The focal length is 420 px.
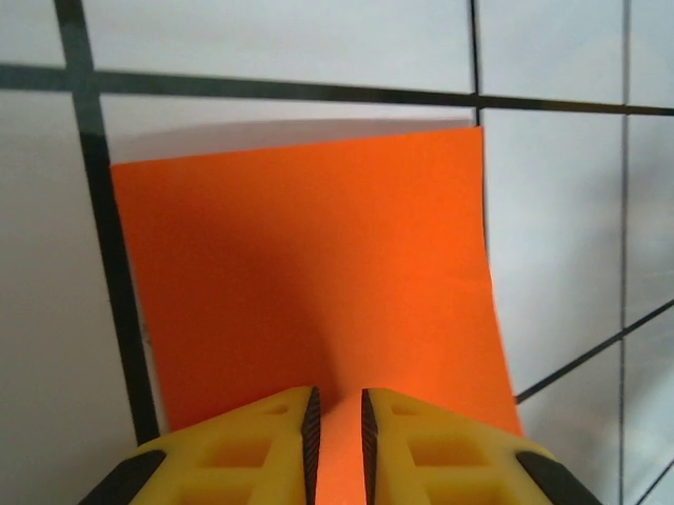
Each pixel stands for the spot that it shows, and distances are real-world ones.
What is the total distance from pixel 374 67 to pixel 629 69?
0.466ft

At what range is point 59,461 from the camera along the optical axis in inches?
2.70

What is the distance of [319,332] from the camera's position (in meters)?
0.09

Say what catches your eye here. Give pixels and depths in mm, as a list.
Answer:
- sheet [305, 284]: 91 mm

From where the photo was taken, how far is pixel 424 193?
0.355 ft

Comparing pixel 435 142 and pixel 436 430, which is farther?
pixel 435 142

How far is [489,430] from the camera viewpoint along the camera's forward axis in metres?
0.07

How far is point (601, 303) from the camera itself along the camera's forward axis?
0.18 metres

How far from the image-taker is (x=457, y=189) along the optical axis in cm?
11.5

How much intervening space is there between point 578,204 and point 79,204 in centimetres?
16.4

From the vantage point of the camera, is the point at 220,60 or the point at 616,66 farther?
the point at 616,66

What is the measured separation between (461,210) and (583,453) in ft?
0.45

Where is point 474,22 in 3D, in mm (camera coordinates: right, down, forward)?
(40, -66, 118)

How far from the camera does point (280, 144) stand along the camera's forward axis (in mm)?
87

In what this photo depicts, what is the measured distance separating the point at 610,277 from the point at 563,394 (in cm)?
5.6

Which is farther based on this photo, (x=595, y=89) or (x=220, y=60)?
(x=595, y=89)

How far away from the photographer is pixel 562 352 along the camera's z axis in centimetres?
16.1

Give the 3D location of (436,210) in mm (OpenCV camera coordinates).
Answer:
(27, -12, 111)
